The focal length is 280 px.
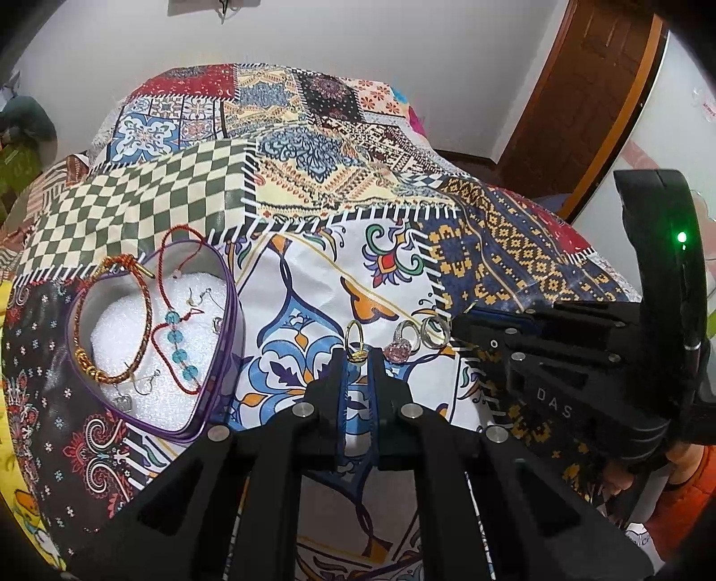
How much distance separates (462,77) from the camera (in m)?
1.259

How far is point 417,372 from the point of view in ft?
0.495

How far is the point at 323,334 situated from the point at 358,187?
12.7cm

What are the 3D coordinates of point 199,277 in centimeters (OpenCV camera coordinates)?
(-8.6, -0.6, 13.1)

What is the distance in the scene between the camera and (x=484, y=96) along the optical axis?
141.9 cm

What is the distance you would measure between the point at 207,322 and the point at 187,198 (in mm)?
101

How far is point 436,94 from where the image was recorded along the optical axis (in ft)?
4.439

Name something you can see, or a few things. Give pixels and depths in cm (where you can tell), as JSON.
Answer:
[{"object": "wooden door", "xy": [595, 89]}, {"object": "gold ring", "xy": [355, 342]}, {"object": "stone", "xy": [400, 348], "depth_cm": 15.9}, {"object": "purple heart-shaped box", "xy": [152, 339], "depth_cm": 9.8}, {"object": "patchwork cloth", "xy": [313, 187], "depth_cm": 19.6}]

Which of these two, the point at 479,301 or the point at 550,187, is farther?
the point at 550,187

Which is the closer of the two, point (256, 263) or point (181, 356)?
point (181, 356)

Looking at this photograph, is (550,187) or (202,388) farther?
(550,187)

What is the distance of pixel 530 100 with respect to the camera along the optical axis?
4.425 ft

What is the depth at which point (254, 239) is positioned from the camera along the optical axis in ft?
0.501

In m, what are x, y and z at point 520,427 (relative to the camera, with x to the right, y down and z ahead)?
(0.098, 0.086, 0.131)

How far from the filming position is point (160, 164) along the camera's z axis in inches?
6.84

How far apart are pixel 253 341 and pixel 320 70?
144.6 centimetres

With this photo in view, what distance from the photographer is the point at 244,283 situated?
0.501 feet

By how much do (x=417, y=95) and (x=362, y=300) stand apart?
1.685m
